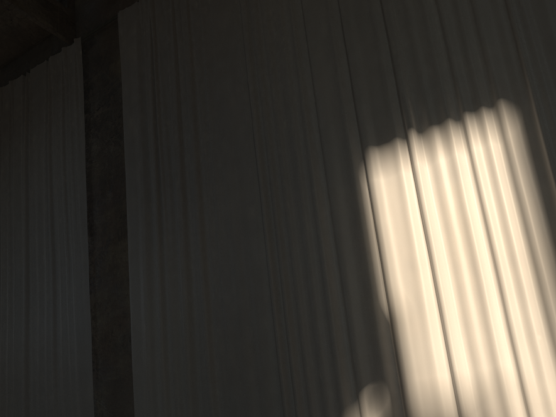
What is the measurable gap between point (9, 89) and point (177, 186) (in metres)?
5.55

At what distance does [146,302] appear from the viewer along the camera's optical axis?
829 cm

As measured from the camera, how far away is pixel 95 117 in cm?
1040

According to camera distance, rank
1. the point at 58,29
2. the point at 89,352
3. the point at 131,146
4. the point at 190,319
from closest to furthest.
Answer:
the point at 190,319 → the point at 89,352 → the point at 131,146 → the point at 58,29

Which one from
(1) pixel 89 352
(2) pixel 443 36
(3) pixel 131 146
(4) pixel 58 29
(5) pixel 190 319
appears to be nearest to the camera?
(2) pixel 443 36

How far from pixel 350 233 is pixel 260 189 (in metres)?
1.53

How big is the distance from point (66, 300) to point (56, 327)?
49 centimetres

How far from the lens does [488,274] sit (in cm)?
587

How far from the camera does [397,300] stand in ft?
20.5

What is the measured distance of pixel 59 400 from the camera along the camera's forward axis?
8.81 meters

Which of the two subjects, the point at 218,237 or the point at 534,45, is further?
the point at 218,237

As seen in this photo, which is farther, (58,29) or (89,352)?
(58,29)

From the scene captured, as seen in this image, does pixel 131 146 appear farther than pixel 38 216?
No

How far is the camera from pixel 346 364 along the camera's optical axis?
253 inches

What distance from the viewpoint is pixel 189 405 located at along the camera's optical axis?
24.1 feet

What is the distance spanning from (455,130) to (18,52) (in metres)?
9.61

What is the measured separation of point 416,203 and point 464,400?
91.7 inches

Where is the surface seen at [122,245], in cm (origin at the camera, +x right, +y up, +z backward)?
(-256, -61, -918)

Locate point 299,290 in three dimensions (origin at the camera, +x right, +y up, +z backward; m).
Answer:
(0.28, -1.04, -6.98)

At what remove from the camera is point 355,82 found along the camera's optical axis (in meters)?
7.37

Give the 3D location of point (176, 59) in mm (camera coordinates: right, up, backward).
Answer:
(-1628, 2363, -9391)

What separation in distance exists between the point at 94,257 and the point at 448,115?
20.2ft

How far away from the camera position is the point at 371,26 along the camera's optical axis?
24.7 ft
